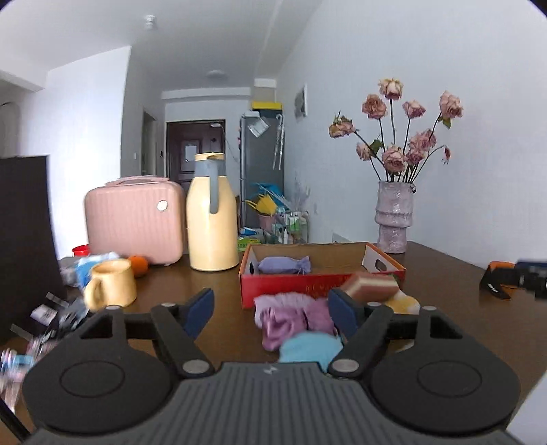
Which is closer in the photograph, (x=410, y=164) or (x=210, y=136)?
(x=410, y=164)

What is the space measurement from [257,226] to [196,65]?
2570mm

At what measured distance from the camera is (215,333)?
1.280ft

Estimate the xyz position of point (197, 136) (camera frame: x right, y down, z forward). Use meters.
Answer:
(-1.451, -1.810, 4.632)

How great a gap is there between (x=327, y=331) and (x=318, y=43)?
2.305 meters

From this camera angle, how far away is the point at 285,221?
2349 millimetres

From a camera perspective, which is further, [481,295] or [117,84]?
[117,84]

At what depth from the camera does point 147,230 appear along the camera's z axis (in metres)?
0.648

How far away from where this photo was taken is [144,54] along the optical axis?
245.6cm

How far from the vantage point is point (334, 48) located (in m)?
1.522

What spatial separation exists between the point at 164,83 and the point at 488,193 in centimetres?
459.2

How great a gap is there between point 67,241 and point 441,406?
11.618 feet

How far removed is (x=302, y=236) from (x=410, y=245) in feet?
5.171

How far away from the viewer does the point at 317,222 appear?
2.193 m

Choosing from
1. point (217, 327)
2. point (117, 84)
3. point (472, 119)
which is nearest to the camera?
point (217, 327)

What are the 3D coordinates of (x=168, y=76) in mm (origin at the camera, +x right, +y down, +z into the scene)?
(-1656, -2445, 3332)

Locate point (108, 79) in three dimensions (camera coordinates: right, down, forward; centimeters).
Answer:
(-194.6, -177.5, 218.4)

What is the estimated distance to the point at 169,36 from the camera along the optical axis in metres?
2.159

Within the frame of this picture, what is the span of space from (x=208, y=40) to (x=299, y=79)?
1.245m

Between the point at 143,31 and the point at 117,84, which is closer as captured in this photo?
the point at 143,31

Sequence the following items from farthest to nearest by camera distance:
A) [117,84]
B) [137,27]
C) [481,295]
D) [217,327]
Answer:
[117,84]
[137,27]
[481,295]
[217,327]

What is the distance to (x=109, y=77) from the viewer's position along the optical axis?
7.162 ft

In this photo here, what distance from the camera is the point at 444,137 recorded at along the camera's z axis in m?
0.739
